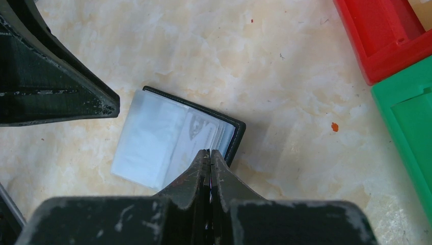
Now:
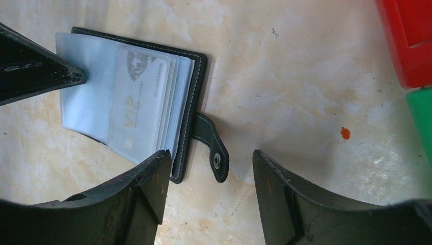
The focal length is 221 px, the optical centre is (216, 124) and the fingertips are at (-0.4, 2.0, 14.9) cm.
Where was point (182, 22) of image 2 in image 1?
[212, 49]
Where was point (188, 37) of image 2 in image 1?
[216, 59]
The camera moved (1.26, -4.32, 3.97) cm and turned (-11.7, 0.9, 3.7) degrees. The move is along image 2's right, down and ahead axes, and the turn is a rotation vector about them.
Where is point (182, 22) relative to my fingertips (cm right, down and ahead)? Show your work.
In image 1: (212, 49)
Lens distortion: small
With the camera's turn undone = (212, 49) rotated by (11.7, -0.9, -3.7) degrees = (201, -5)
Shift in y = -5 - 22 = -27 px
Pixels from centre = -5 - 124 = -129 px
Depth = (focal length × move down - pixels from centre × move ahead) / shift = (221 × (-4.32) - (-129) × 3.97) / (-27) = (-954.72 - (-512.13)) / (-27) = -442.59 / (-27) = 16.4 cm
Right of the camera = (x - centre x) × depth / focal length = (182 - 216) × 16.4 / 221 = -2.5 cm
Down from the camera = (y - centre y) × depth / focal length = (22 - 124) × 16.4 / 221 = -7.6 cm
Offset = (right, down, depth) - fingertips = (-2.5, -7.6, 16.4) - (-0.4, 2.0, 14.9) = (-2.1, -9.6, 1.5) cm
Between the fingers? no
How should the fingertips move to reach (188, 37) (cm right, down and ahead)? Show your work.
In image 1: (216, 59)
Lens distortion: small
With the camera's turn undone = (216, 59) rotated by (11.7, -0.9, -3.7) degrees = (206, 6)
Shift in y = 6 - 37 = -31 px
Pixels from centre = 6 - 124 = -118 px
Depth = (focal length × move down - pixels from centre × move ahead) / shift = (221 × (-4.32) - (-118) × 3.97) / (-31) = (-954.72 - (-468.46)) / (-31) = -486.26 / (-31) = 15.7 cm
Right of the camera = (x - centre x) × depth / focal length = (188 - 216) × 15.7 / 221 = -2.0 cm
Down from the camera = (y - centre y) × depth / focal length = (37 - 124) × 15.7 / 221 = -6.2 cm
Offset = (right, down, depth) - fingertips = (-2.0, -6.2, 15.7) - (-0.4, 2.0, 14.9) = (-1.6, -8.2, 0.8) cm
Between the fingers? no
